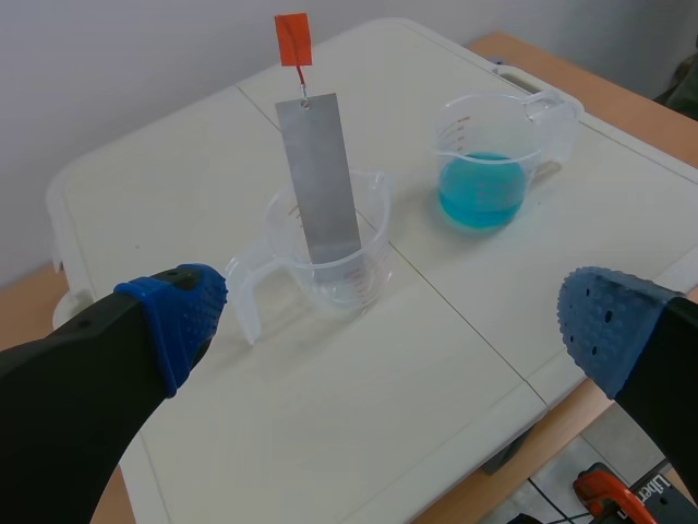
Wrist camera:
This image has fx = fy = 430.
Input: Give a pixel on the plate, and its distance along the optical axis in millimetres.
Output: 322,180, 333 millimeters
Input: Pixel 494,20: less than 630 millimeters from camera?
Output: no
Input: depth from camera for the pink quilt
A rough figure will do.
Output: not in view
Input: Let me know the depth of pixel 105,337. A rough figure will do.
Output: 75 millimeters
